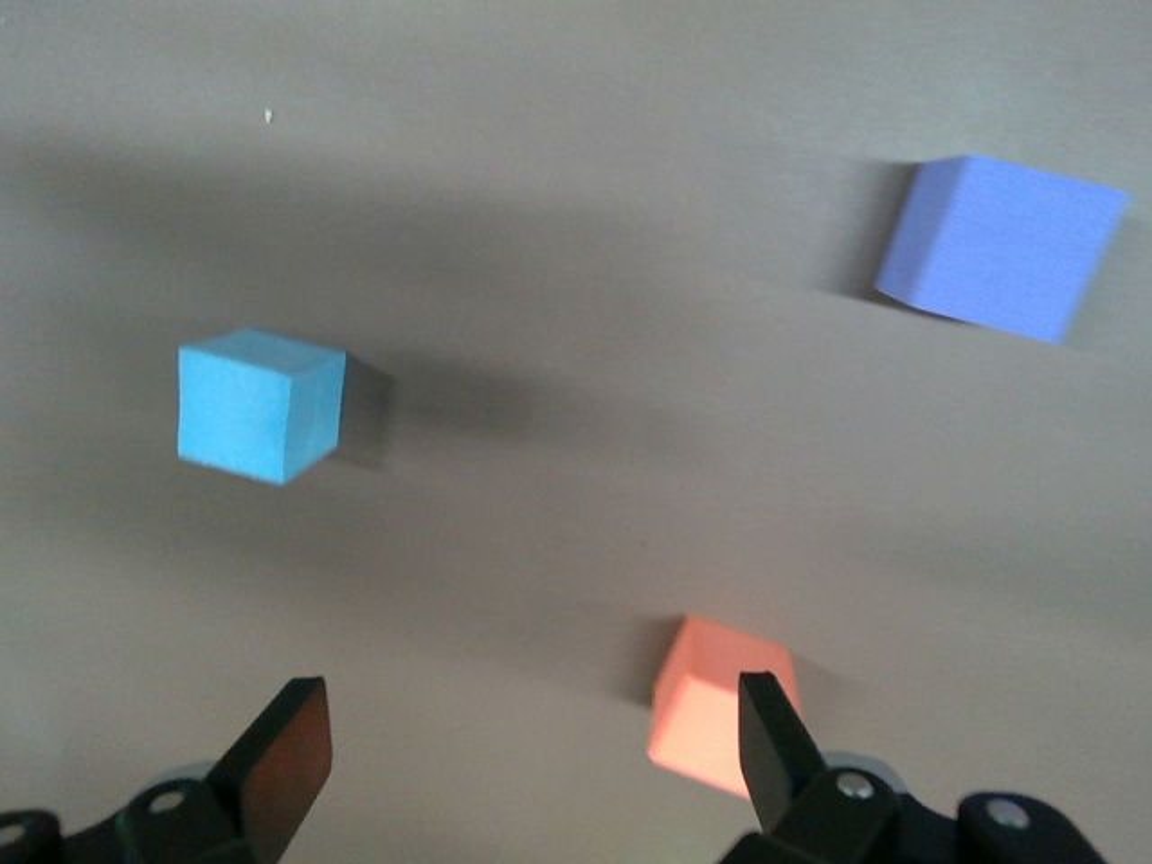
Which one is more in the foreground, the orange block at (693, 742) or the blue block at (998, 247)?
The blue block
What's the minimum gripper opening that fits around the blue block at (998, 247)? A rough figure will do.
3 inches
